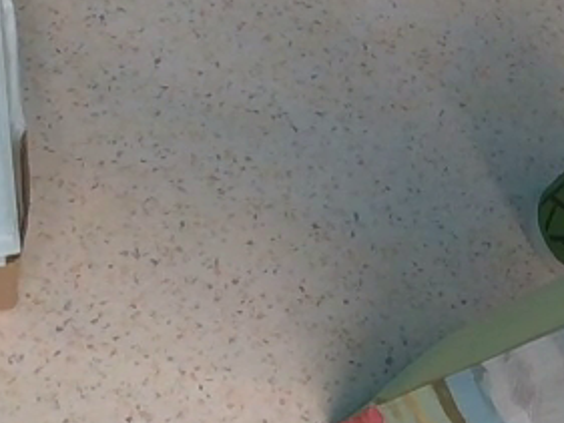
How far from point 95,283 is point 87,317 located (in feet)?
0.06

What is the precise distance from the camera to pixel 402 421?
0.32 m

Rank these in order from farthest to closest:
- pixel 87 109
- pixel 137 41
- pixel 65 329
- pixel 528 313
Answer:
pixel 137 41
pixel 87 109
pixel 65 329
pixel 528 313

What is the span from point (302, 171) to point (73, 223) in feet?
0.42

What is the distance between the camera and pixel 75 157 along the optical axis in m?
0.41

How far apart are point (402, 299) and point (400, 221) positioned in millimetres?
48

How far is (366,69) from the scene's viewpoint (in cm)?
49.1

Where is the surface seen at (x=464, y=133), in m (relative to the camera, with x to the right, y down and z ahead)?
(0.117, -0.050, 0.496)

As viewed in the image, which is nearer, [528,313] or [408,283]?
[528,313]

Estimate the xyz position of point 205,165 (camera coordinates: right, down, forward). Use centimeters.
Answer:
(-4.0, -2.4, 42.6)

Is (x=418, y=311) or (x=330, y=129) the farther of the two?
(x=330, y=129)

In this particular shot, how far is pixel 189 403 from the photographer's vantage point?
0.37m

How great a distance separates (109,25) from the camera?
44.3 cm

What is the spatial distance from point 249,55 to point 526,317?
0.25 meters

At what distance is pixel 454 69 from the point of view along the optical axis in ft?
1.70

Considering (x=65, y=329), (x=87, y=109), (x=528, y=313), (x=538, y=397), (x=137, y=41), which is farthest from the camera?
(x=137, y=41)

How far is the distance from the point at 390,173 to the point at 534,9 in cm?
20.4

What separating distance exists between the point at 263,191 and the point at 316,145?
4.6cm

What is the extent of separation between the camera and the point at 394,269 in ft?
1.43

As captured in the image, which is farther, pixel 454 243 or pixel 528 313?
pixel 454 243

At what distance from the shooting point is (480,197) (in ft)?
1.57

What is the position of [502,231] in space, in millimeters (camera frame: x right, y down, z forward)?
(136, 12, 473)

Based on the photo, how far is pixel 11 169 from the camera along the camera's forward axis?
0.33m
